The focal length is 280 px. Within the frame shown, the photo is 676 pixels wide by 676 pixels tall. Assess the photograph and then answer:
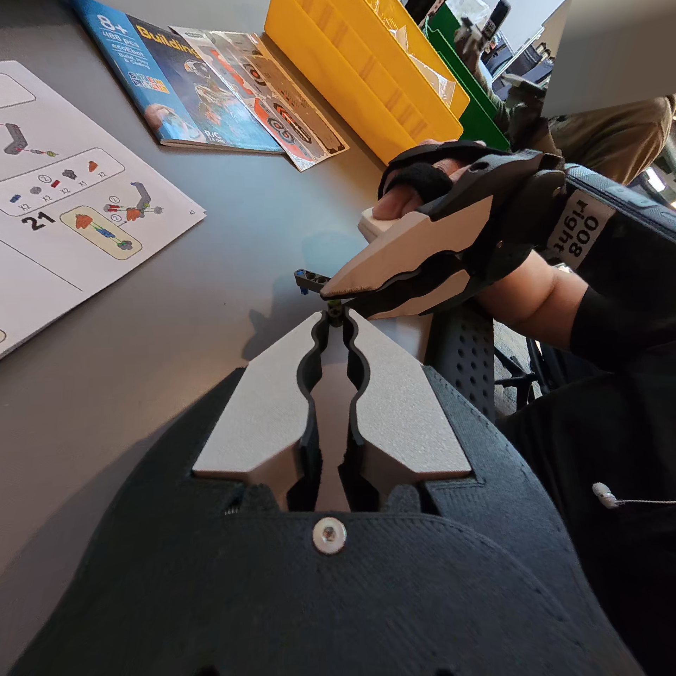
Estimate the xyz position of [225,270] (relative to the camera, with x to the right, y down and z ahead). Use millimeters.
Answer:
(-79, -47, 199)

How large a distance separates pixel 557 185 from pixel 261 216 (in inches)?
8.14

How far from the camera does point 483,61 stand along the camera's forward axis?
282.2 centimetres

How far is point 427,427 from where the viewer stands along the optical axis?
74 mm

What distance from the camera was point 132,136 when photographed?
19.6cm

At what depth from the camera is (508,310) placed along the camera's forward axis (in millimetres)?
368

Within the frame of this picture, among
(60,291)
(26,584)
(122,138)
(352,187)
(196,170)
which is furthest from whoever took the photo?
(352,187)

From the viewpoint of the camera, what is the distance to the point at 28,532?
0.11 m

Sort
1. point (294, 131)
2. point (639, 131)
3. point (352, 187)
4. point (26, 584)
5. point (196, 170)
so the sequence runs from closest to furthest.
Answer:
point (26, 584)
point (196, 170)
point (294, 131)
point (352, 187)
point (639, 131)

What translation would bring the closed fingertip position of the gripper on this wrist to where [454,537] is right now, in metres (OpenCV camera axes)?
(0.021, 0.049, -0.103)

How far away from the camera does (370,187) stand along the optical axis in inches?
14.81

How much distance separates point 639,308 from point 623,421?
0.21 meters

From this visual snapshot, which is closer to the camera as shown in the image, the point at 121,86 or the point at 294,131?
the point at 121,86

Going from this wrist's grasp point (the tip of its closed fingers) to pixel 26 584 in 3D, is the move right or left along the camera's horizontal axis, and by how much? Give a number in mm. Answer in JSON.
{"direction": "left", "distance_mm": 111}

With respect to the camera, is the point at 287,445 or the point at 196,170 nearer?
the point at 287,445

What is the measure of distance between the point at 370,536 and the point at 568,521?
0.32m

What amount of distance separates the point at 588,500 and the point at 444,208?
0.30m

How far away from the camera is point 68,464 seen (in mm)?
119

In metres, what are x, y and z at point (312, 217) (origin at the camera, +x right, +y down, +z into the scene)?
(-0.025, -0.118, 0.279)

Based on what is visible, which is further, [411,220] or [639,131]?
[639,131]

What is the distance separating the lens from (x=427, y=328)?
0.33m

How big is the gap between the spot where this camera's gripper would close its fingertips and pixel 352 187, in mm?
260

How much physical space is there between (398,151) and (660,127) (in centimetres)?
91.7

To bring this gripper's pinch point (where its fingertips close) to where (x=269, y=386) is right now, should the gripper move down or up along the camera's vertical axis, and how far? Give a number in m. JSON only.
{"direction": "down", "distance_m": 0.029}

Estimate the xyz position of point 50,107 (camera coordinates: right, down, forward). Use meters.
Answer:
(-0.172, -0.138, 0.170)

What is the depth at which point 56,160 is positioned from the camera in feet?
0.52

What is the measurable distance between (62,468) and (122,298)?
0.09 meters
